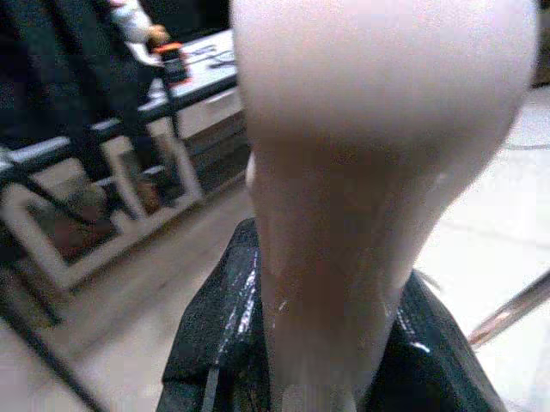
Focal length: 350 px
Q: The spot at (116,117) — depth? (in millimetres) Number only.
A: 521
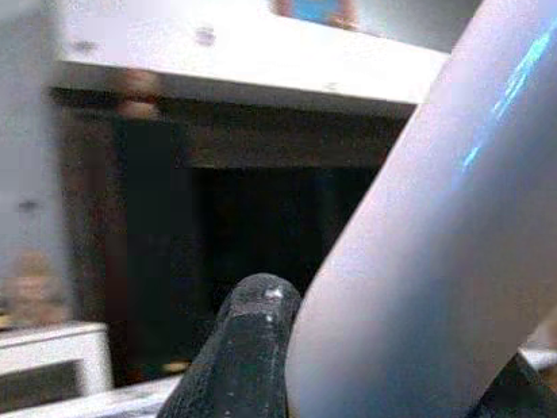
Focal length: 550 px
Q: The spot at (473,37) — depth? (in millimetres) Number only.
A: 64
